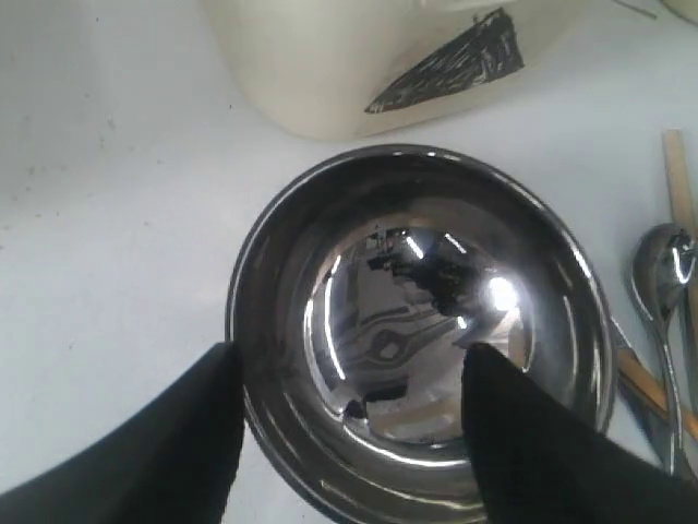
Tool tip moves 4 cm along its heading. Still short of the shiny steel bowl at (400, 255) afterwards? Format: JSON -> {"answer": true}
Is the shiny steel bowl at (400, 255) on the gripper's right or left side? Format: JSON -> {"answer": "right"}
